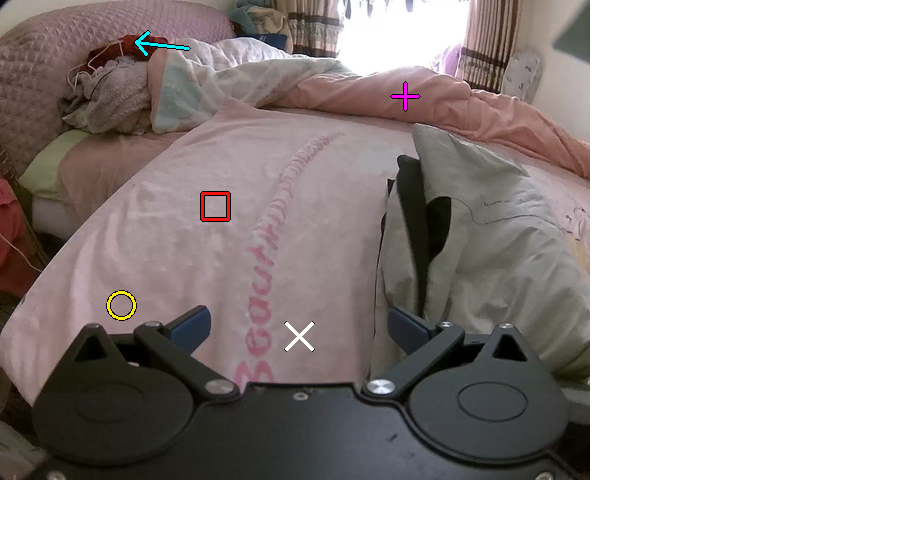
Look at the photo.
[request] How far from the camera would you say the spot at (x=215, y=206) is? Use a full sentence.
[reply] The scene depth at the spot at (x=215, y=206) is 34.9cm.
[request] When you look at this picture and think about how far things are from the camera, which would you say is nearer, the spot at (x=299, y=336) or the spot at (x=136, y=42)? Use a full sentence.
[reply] Looking at the spot at (x=299, y=336) and the spot at (x=136, y=42), what sits nearer the lens is the spot at (x=299, y=336).
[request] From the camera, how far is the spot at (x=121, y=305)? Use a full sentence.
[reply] The camera sees the spot at (x=121, y=305) at a depth of 22.2cm.
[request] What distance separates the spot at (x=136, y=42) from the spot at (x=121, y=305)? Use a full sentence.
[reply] The segment joining the spot at (x=136, y=42) and the spot at (x=121, y=305) has a length of 101.2cm.
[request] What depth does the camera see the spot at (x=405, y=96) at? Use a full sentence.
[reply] From the lens, the spot at (x=405, y=96) is about 66.9cm away.
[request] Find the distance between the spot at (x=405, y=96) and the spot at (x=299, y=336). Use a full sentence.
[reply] The Euclidean distance from the spot at (x=405, y=96) to the spot at (x=299, y=336) measures 74.2cm.
